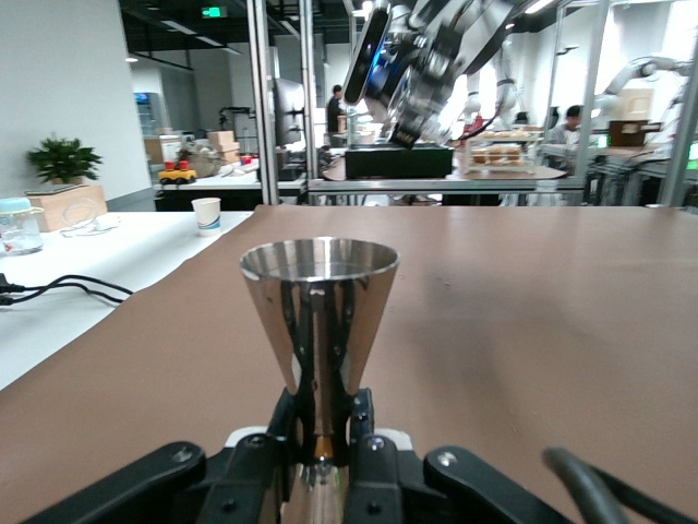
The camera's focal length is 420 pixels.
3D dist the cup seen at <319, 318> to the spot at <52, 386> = 0.458 m
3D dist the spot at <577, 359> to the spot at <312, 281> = 0.454 m
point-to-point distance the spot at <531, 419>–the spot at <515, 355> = 0.110 m
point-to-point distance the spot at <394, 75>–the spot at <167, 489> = 0.414 m
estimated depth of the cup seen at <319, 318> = 0.108 m
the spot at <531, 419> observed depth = 0.373 m
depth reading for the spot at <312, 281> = 0.104 m
